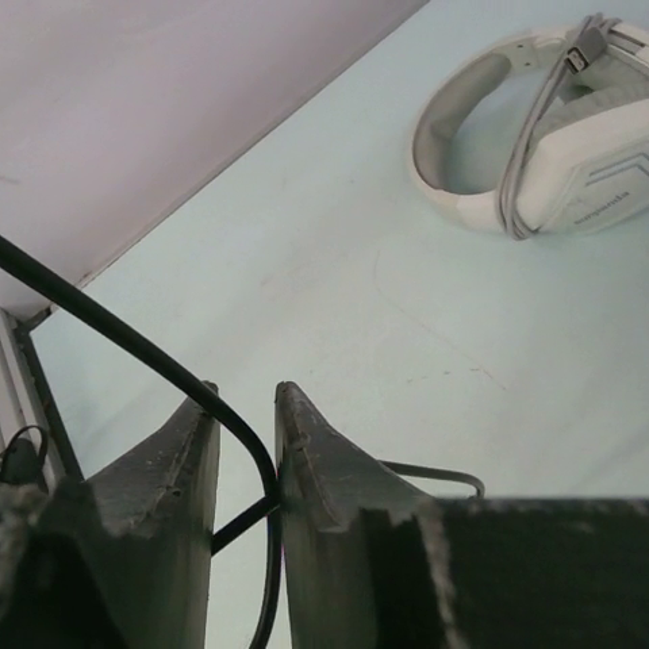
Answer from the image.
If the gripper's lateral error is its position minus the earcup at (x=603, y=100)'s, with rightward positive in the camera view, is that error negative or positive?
Negative
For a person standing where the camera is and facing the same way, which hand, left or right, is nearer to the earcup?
Right
